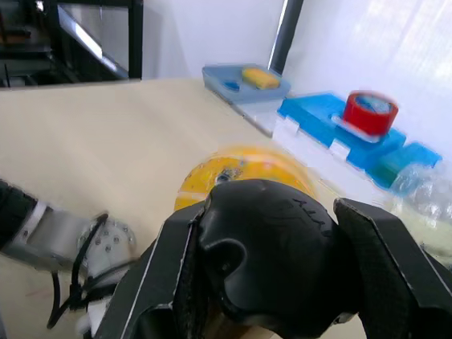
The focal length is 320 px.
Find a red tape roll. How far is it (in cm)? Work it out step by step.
Location: (370, 112)
Endpoints: (347, 101), (392, 122)
Apparent size = √((392 - 347)² + (122 - 101)²) = 50 px
Physical size ≈ 9.2 cm
Depth = focal length × physical size / apparent size = 320 × 9.2 / 50 = 58.9 cm
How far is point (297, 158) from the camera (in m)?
0.631
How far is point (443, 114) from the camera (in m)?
0.713
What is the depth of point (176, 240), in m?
0.068
